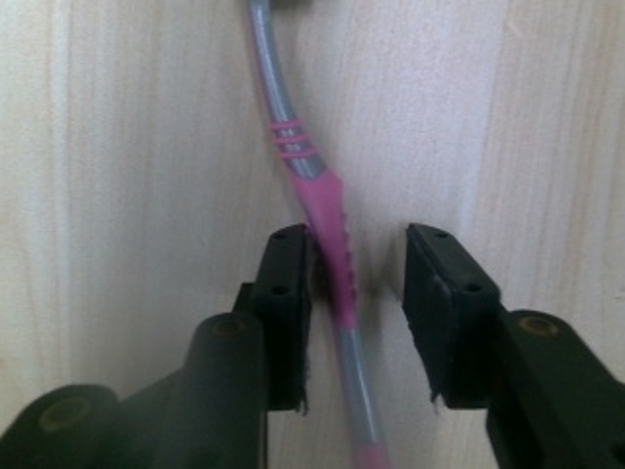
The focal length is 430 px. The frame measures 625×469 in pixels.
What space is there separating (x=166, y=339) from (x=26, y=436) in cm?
6.3

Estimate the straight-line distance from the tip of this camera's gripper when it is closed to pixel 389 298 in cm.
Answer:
1.3

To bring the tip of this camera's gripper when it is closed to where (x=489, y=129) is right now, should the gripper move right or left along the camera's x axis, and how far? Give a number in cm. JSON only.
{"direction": "right", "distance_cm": 3.4}

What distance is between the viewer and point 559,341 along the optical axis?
6.3 cm

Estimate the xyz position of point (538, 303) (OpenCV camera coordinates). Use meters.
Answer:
(0.060, 0.019, 0.112)

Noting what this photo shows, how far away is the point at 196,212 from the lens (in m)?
0.11

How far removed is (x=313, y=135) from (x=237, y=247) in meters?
0.04

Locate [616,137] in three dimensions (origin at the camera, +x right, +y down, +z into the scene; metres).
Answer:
(0.077, -0.024, 0.105)

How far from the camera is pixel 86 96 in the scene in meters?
0.11

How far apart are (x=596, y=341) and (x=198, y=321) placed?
108 mm

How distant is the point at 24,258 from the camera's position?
112mm

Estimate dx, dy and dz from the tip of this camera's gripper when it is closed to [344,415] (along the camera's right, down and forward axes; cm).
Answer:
(-0.2, 4.2, 0.6)

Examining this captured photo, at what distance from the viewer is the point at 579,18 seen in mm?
101

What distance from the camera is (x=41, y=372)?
0.385ft

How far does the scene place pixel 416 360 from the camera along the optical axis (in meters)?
0.12

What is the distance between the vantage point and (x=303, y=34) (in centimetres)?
10.5

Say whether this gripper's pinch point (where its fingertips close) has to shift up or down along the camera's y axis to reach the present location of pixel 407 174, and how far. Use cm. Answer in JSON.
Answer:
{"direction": "up", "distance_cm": 2.4}

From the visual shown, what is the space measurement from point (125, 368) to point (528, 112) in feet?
0.41

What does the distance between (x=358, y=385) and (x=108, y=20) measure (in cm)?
11.2

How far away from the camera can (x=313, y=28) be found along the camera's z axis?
0.10 meters

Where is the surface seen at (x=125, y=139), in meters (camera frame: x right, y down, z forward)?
(-0.047, -0.024, 0.107)

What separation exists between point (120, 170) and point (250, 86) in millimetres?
40
